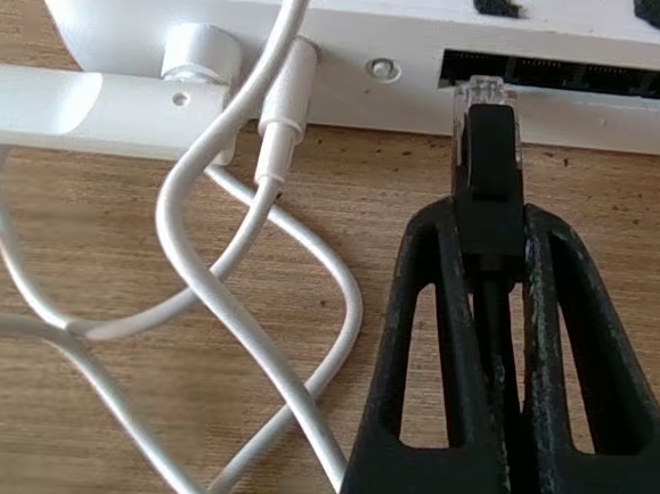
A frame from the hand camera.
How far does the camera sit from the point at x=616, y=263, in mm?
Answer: 143
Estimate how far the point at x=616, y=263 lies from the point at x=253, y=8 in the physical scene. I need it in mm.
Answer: 84
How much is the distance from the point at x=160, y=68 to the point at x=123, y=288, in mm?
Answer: 44
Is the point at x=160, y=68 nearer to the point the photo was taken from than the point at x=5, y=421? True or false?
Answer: False.
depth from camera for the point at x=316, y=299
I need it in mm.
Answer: 142
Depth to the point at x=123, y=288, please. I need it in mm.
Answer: 144
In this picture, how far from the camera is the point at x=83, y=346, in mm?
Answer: 136
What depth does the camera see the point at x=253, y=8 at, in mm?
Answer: 135
